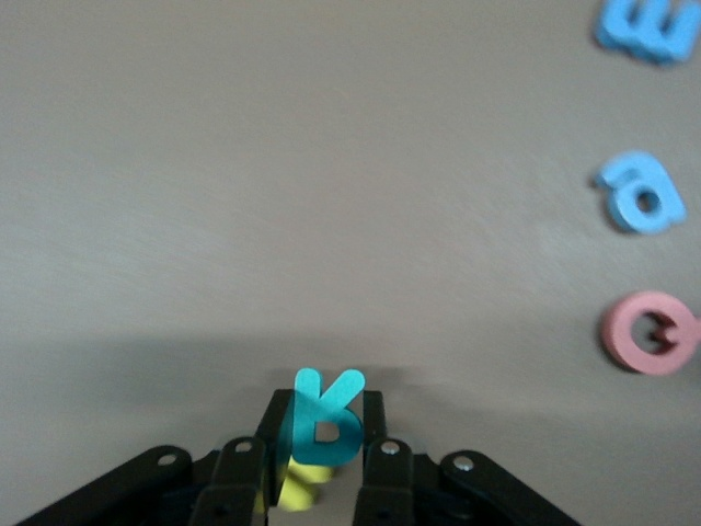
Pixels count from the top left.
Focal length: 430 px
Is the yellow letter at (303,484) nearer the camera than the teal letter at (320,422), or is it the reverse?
the teal letter
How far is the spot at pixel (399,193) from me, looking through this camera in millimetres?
187 mm
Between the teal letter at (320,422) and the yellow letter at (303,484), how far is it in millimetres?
43 mm
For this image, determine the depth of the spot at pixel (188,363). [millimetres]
191 mm
